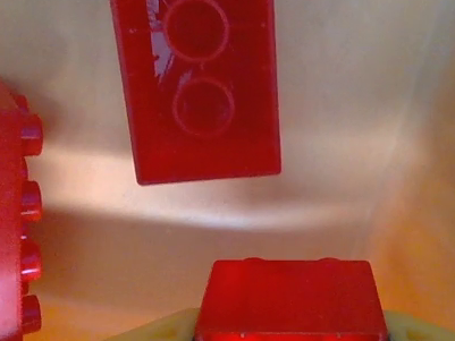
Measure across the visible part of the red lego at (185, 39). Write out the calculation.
True span ~ 3.1 cm
Endpoints: (118, 43), (274, 36)
Span in pixels = sqrt((274 - 118)**2 + (43 - 36)**2) = 156 px
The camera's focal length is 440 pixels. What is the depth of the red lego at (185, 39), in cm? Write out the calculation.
Distance from the camera = focal length * true span / span in pixels = 440 * 3.1 / 156 = 8.7 cm
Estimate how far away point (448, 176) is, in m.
0.125
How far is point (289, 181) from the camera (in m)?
0.128
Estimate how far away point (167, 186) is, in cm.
12.3
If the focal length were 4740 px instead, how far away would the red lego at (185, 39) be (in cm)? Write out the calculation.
Distance from the camera = focal length * true span / span in pixels = 4740 * 3.1 / 156 = 94.2 cm
